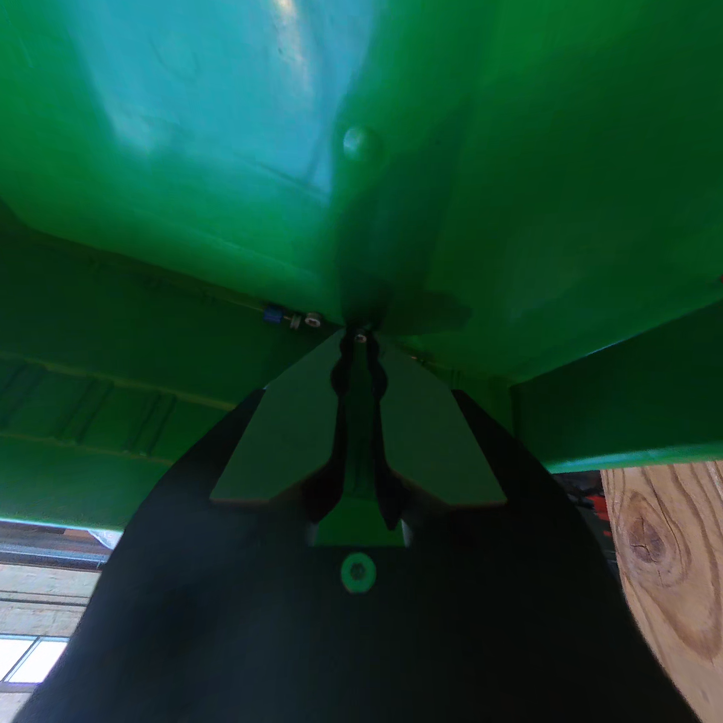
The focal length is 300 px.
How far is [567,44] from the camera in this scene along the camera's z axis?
57mm

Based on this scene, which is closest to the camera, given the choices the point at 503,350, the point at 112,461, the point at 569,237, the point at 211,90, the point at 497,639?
the point at 497,639

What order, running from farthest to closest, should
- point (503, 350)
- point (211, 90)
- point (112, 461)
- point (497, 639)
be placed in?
point (503, 350)
point (112, 461)
point (211, 90)
point (497, 639)

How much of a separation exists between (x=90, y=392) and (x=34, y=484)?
0.110 feet

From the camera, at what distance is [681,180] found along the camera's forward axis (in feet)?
0.245

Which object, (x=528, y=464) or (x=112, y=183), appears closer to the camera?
(x=528, y=464)

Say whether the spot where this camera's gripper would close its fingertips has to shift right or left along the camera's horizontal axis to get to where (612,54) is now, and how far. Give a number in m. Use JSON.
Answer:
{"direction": "right", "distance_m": 0.048}

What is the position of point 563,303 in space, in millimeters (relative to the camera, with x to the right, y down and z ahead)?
(78, -22, 117)

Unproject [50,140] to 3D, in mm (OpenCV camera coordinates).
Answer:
(-90, -64, 88)

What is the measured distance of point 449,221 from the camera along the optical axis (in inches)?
3.66

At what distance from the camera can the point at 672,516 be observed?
0.399 meters

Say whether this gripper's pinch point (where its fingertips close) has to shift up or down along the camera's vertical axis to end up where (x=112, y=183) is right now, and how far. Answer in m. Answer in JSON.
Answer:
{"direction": "up", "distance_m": 0.042}

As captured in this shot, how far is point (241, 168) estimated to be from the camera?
0.286 ft

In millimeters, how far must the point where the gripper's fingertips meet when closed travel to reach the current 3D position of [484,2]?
112

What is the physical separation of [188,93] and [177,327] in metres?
0.087

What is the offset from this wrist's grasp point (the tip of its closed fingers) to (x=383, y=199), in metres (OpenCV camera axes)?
(0.007, -0.033, -0.063)

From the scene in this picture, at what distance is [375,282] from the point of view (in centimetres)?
12.0

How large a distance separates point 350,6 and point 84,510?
15.9 cm

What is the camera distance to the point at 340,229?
10.1 centimetres

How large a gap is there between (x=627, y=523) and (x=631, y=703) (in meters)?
0.578

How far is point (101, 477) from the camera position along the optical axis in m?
0.110

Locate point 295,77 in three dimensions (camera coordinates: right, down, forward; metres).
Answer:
(-0.015, -0.063, 0.067)

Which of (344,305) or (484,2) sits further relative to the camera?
(344,305)

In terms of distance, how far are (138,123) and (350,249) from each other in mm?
66

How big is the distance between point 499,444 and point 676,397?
87 millimetres

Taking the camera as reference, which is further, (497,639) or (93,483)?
(93,483)

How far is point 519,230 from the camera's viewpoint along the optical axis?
0.303ft
